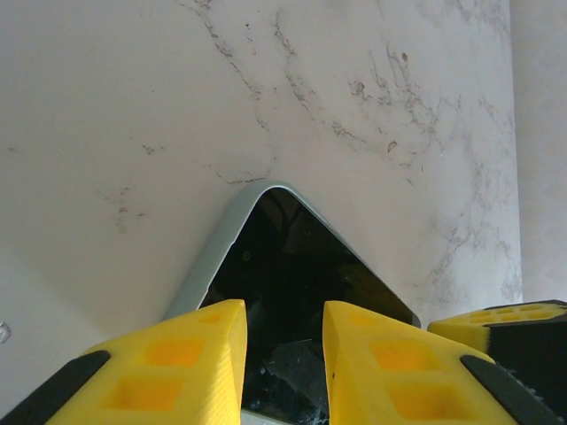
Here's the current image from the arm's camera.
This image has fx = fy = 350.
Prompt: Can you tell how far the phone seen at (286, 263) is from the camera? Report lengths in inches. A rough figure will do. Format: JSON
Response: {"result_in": 5}

